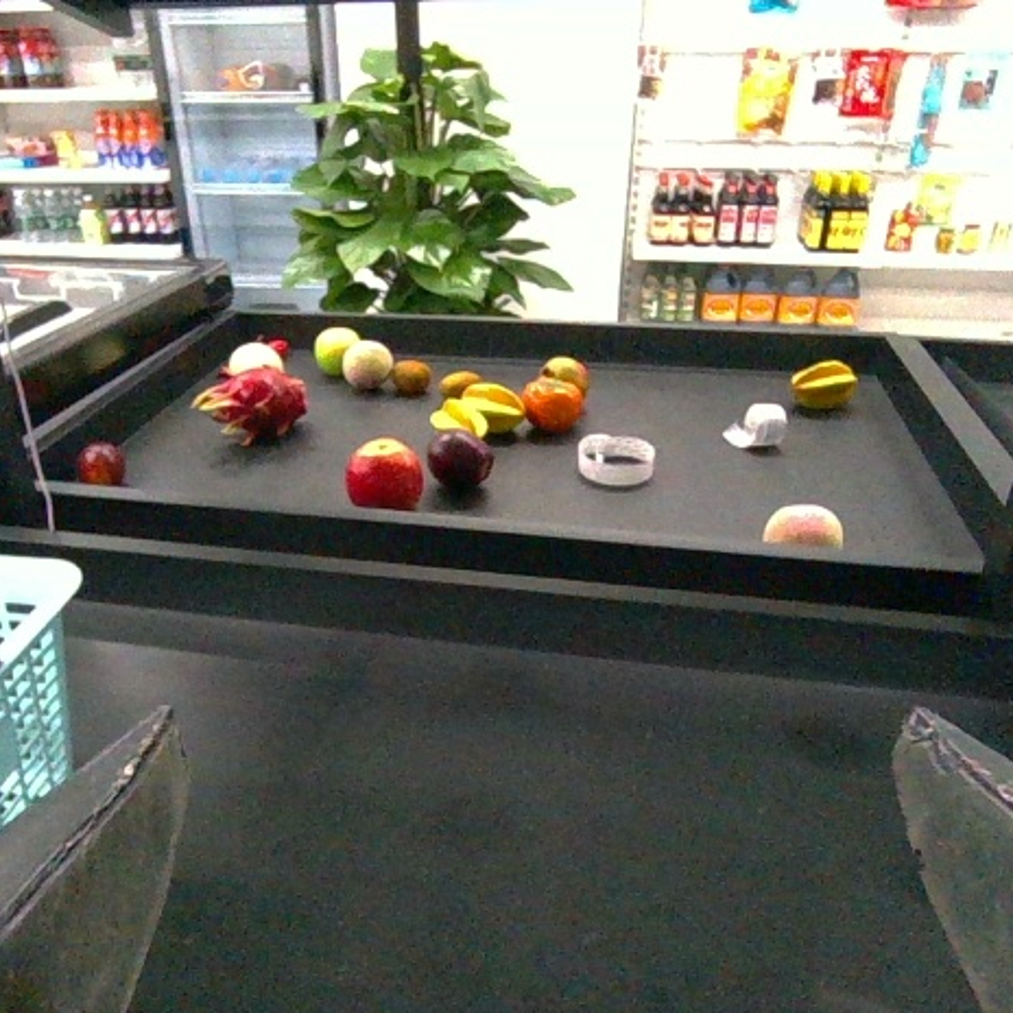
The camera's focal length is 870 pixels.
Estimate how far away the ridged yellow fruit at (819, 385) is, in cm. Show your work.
Real span ≈ 9.5 cm
Endpoints: (791, 385), (856, 385)
Span in the image = 856 − 791 = 65 px
Depth = focal length × real span ÷ span in the image = 870 × 9.5 ÷ 65 = 127.2 cm
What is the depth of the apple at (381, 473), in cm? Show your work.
Real span ≈ 9.4 cm
Endpoints: (346, 473), (422, 473)
Span in the image = 422 − 346 = 76 px
Depth = focal length × real span ÷ span in the image = 870 × 9.4 ÷ 76 = 107.6 cm
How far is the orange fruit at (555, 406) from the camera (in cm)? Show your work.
Real span ≈ 8.7 cm
Endpoints: (525, 391), (578, 417)
Span in the image = √((578 − 525)² + (417 − 391)²) = 59 px
Depth = focal length × real span ÷ span in the image = 870 × 8.7 ÷ 59 = 128.3 cm
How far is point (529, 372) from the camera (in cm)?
150.8
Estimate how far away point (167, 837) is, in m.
0.093
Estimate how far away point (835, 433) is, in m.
1.250
